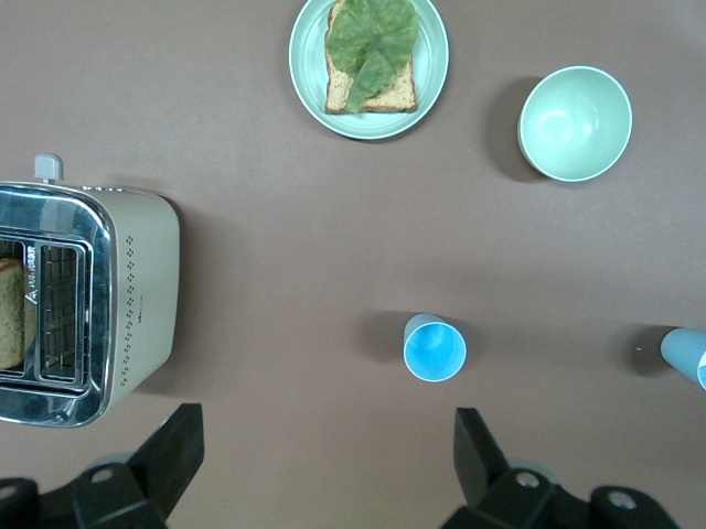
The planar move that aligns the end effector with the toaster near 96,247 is 24.3 cm to the left and 6.1 cm up.
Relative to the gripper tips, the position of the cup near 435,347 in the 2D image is higher.
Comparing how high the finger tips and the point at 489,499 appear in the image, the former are higher.
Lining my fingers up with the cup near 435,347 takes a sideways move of 11.8 cm to the right.
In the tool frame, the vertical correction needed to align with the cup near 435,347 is 8.3 cm down.
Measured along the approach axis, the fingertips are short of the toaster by 25.4 cm.
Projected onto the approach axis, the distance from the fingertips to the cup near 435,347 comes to 41.9 cm.
